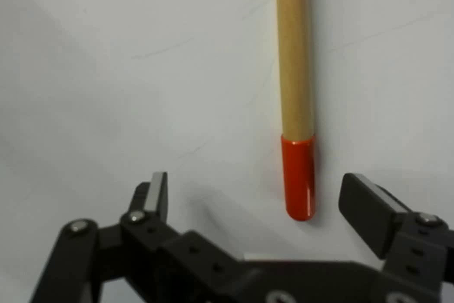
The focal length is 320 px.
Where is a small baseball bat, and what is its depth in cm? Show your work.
Location: (296, 105)
Edge pixels: (280, 105), (312, 104)
Apparent size = sqrt((312 - 280)^2 + (105 - 104)^2) = 32 px
True size ≈ 1.4 cm
Depth = focal length * true size / apparent size = 320 * 1.4 / 32 = 14.0 cm
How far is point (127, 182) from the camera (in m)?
0.18
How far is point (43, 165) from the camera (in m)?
0.18
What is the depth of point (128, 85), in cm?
15.6
